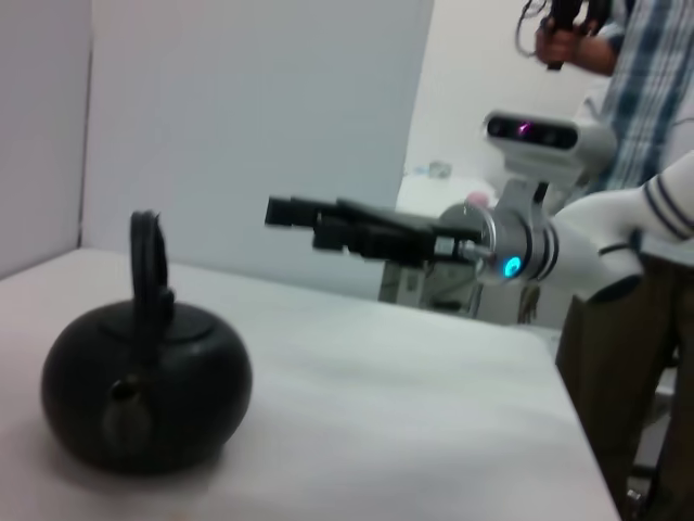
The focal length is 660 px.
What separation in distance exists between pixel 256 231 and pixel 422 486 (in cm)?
46.5

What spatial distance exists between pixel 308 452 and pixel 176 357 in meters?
0.139

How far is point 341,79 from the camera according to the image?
2.580 feet

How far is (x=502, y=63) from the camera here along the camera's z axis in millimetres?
2540

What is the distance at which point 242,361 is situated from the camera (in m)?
0.427

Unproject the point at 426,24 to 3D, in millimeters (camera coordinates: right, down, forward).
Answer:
(100, -275, 764)

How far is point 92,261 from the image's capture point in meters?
0.817

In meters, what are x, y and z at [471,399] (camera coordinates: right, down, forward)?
(0.117, 0.122, 0.591)

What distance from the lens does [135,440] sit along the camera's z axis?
365 mm

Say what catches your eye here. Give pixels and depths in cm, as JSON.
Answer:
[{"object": "white table", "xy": [412, 435], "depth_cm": 51.6}]

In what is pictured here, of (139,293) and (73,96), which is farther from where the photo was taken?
(73,96)

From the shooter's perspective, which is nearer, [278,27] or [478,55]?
[278,27]

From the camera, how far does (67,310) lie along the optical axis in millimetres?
654

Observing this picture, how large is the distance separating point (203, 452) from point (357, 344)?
296mm

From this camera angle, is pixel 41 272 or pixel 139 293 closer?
pixel 139 293

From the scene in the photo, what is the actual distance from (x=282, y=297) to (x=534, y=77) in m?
2.067

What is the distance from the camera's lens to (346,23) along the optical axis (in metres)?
0.771

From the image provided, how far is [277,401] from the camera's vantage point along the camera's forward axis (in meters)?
0.537
